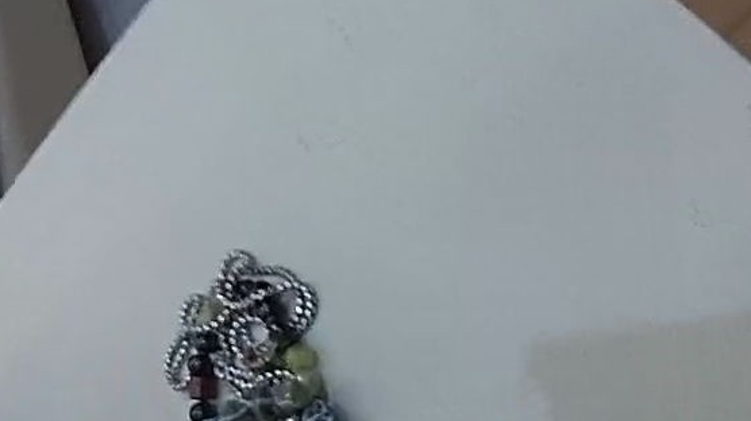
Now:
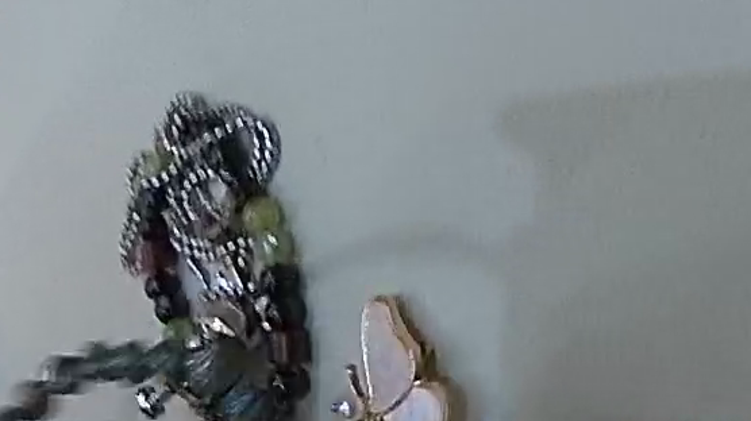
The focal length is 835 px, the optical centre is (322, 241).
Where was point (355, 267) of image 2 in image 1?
[368, 410]
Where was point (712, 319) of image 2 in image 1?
out of view
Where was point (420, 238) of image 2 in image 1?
[422, 395]
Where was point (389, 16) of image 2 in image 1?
[421, 226]
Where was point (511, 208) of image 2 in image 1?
[492, 382]
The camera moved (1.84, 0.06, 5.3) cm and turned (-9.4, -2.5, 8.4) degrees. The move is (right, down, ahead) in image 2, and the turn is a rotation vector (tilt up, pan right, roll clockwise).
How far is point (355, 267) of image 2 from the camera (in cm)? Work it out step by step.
In image 1: (368, 410)
Lens distortion: small
Corrected for the turn = (368, 410) rotated by (9.4, 2.5, -8.4) degrees = (417, 261)
Disparity in x = 417 − 355 = 62 px
Pixels from centre = 417 − 322 = 95 px
Depth = (focal length × move right − pixels from centre × move ahead) / disparity = (835 × 1.84 − 95 × 5.3) / 62 = (1536.4 − 503.5) / 62 = 1032.9 / 62 = 16.7 cm
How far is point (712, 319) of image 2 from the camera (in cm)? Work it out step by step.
In image 1: out of view, so can't triangulate
Depth ≈ 11.3 cm
